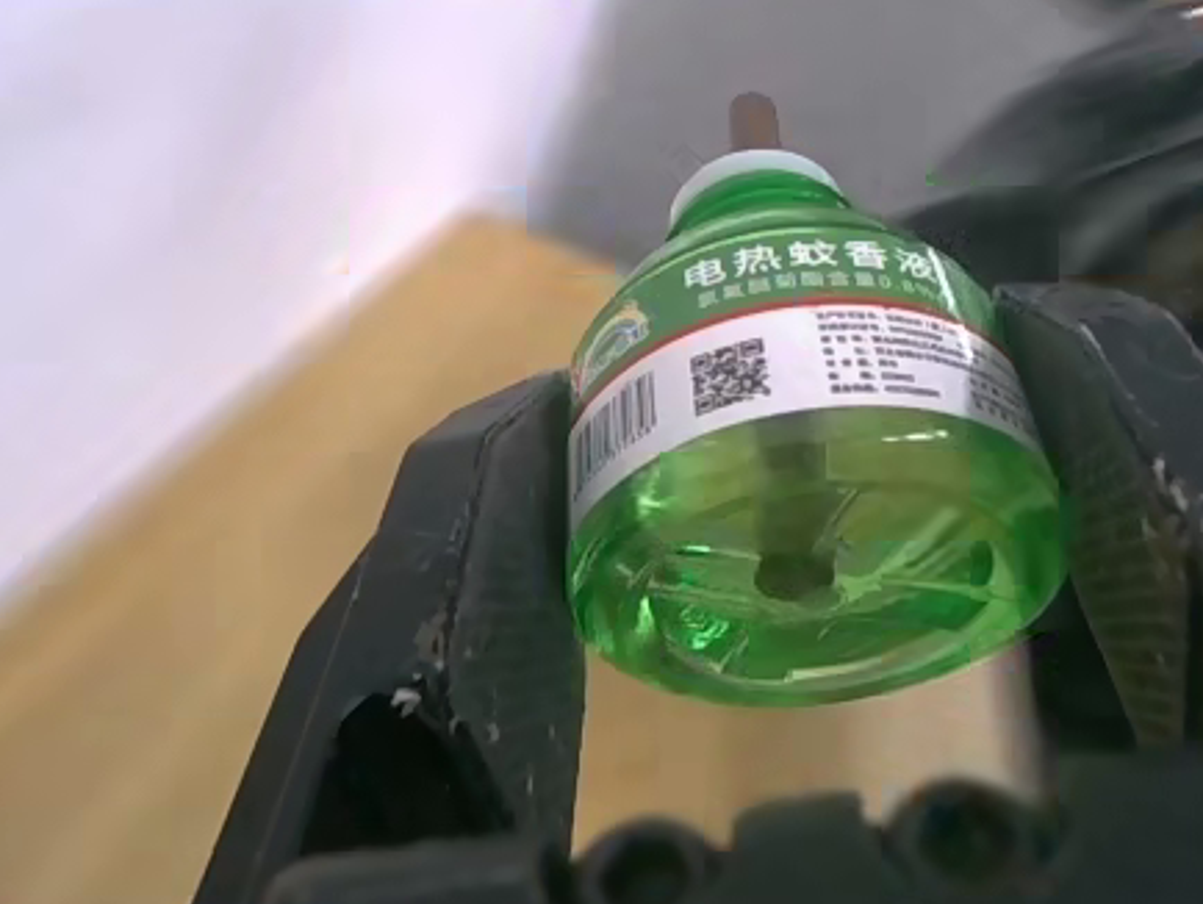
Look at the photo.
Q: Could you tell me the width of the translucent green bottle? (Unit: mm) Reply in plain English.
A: Probably around 37 mm.
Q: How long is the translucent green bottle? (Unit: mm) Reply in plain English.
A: I'd guess 54 mm.
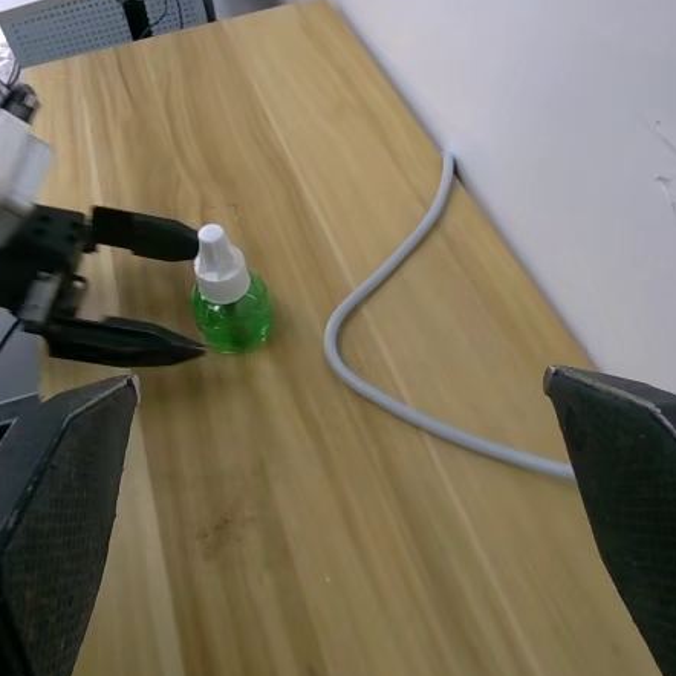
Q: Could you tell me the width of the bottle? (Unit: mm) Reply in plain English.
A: Probably around 40 mm.
